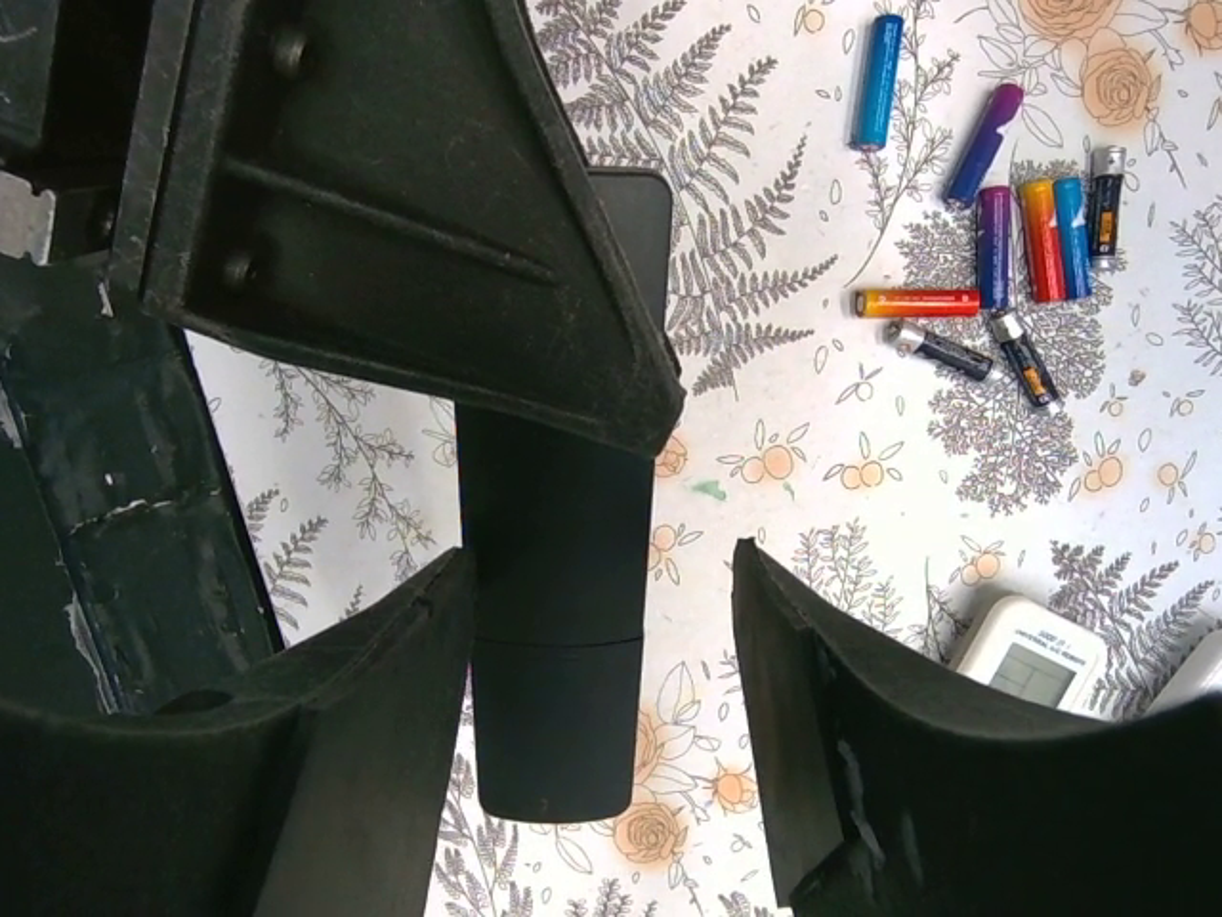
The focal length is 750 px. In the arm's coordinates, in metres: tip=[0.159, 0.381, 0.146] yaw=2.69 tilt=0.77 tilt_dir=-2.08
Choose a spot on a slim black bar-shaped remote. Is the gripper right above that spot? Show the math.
Slim black bar-shaped remote: at (554, 631)
Where the gripper would land: (604, 562)
Error right in the picture ≈ -0.009 m
Error up in the picture ≈ -0.016 m
Picture right, in the arm's axes = (cos(yaw), sin(yaw)) = (cos(2.69), sin(2.69)) = (-0.900, 0.436)
Picture up, in the arm's axes = (-sin(yaw), cos(yaw)) = (-0.436, -0.900)
Move = error right * picture right + error up * picture up = -0.009 * (-0.900, 0.436) + (-0.016) * (-0.436, -0.900) = (0.015, 0.010) m
Target = tip + move = (0.159, 0.381) + (0.015, 0.010) = (0.174, 0.391) m
Distance to move = sqrt(0.015^2 + 0.010^2) = 0.018 m
Lined up (within 0.02 m)? 0.018 < 0.02, so yes
